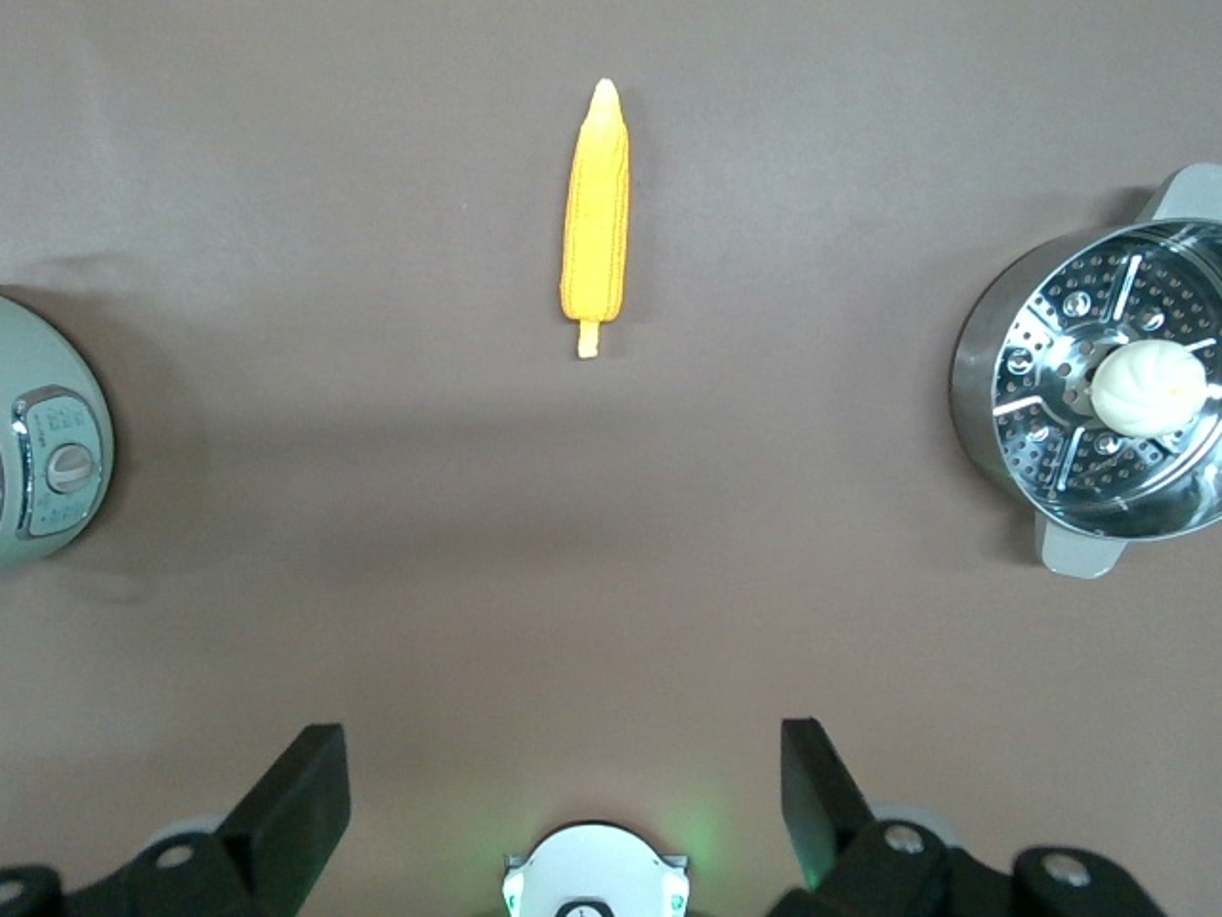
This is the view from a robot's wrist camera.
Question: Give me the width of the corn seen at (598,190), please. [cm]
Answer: 5.0 centimetres

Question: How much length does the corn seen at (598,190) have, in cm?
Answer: 21.1 centimetres

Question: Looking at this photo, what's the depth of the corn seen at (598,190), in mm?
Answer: 558 millimetres

